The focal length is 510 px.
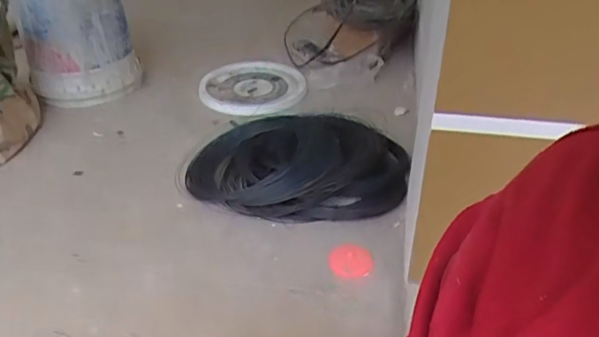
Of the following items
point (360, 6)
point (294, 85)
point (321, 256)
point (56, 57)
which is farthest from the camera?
point (360, 6)

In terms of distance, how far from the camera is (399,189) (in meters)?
1.054

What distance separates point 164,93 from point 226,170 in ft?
0.696

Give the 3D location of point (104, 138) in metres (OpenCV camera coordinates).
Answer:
(-0.434, -0.068, 1.132)

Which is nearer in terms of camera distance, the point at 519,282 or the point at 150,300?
the point at 519,282

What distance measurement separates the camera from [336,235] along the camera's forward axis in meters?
0.935

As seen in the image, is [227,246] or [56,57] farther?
[56,57]

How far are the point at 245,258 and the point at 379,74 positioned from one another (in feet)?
3.260

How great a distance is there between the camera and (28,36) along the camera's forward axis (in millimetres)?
1139

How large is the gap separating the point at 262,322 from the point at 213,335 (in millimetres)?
79

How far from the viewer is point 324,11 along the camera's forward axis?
1.507 metres

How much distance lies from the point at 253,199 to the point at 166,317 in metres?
0.253

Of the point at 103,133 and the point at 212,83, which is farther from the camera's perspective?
the point at 212,83

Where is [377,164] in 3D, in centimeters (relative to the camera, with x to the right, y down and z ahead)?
(17.0, -0.9, 110.6)

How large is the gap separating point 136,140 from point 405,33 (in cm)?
109.8

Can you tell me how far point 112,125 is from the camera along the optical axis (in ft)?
3.774

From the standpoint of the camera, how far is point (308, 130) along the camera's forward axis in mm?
1151

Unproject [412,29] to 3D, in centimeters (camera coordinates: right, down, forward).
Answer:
(41.7, -51.5, 187.8)

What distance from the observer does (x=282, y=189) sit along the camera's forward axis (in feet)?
3.082

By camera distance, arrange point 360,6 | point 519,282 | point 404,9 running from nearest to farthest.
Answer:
point 519,282 → point 360,6 → point 404,9

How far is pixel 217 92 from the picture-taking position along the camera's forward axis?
1.434 meters

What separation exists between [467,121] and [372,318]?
378mm

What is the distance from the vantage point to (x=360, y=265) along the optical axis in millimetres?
891
